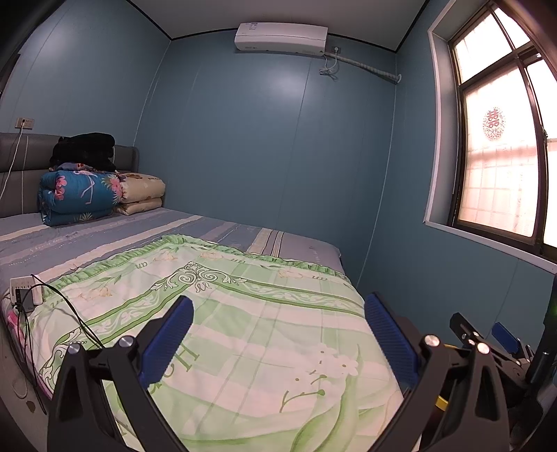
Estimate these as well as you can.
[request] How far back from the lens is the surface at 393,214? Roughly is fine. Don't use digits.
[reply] one hundred forty-three centimetres
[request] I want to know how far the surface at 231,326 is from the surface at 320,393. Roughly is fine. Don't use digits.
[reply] twenty-eight centimetres
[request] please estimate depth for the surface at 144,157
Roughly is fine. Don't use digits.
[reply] one hundred ninety-six centimetres
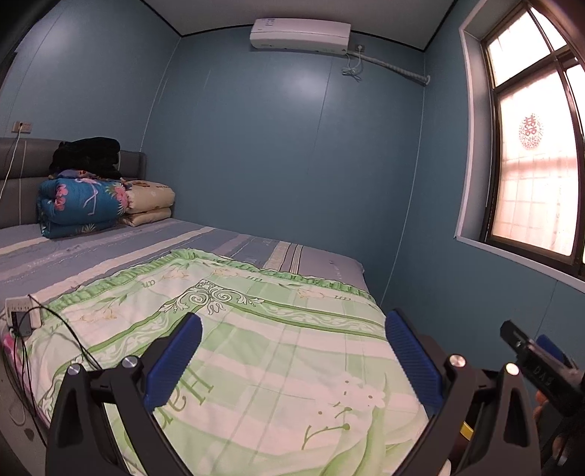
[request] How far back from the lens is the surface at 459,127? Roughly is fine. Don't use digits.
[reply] ninety-six centimetres
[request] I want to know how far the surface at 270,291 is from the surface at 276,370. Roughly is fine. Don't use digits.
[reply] thirty-nine centimetres
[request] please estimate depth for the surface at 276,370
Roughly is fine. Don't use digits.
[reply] forty-three centimetres
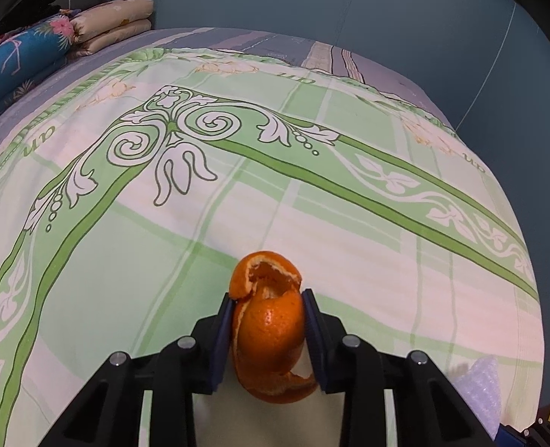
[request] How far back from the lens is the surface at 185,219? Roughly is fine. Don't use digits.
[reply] fifteen centimetres
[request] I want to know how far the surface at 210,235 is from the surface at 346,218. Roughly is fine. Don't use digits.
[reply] ten centimetres
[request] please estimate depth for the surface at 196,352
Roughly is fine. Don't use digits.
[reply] seven centimetres
